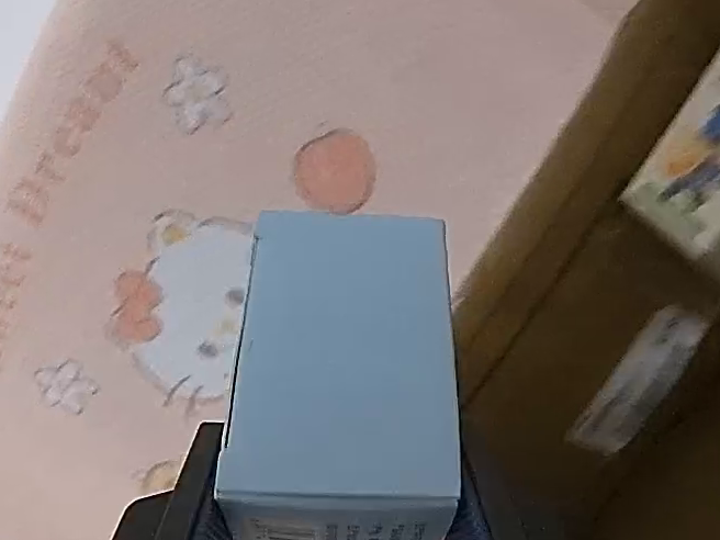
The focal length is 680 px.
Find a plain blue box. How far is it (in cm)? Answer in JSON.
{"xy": [344, 368], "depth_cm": 11.4}
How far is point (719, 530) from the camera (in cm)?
31.4
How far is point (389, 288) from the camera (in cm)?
12.3
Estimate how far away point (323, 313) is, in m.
0.12
